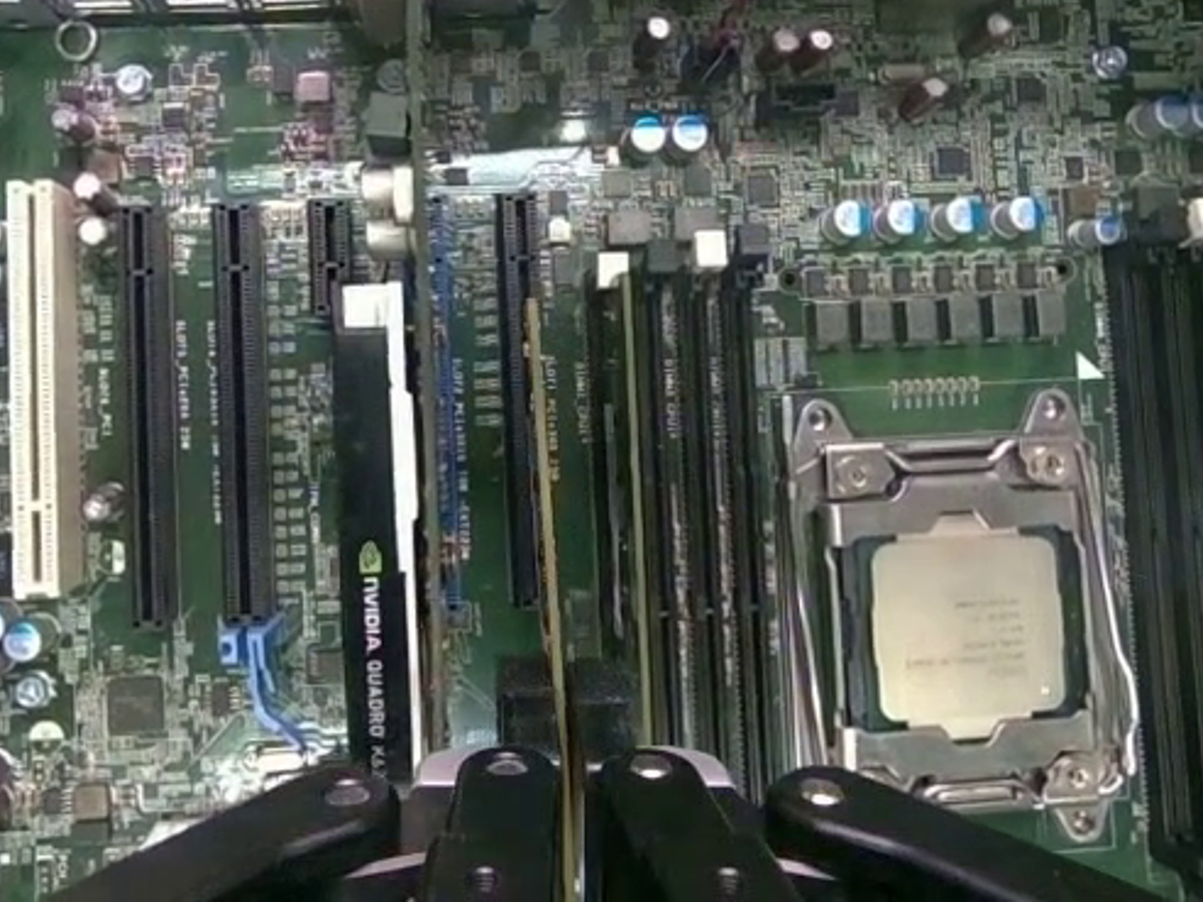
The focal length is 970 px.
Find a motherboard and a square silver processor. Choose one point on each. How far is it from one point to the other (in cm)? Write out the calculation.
Motherboard: at (737, 448), depth ≈ 21.8 cm
Square silver processor: at (954, 656), depth ≈ 21.2 cm
Gap in the image plane ≈ 6.5 cm
Depth gap = 21.8 − 21.2 = 0.6 cm
Straight-line distance = √(gap in the image plane² + depth gap²) = √(6.5² + 0.6²) = 6.5 cm
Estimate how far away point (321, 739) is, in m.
0.209
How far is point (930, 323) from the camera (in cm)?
21.7
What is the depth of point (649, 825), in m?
0.101
